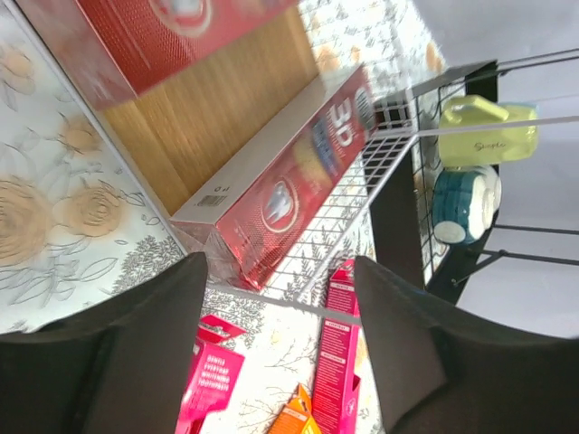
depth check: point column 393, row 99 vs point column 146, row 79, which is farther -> point column 393, row 99
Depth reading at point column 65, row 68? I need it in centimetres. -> 15.9cm
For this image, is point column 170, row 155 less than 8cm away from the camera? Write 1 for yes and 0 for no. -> 0
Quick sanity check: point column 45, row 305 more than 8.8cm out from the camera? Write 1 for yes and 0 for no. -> 1
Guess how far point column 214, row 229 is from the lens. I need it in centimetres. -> 17.6cm
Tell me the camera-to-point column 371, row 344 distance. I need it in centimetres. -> 12.1cm
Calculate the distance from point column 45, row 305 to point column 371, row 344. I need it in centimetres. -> 15.3cm
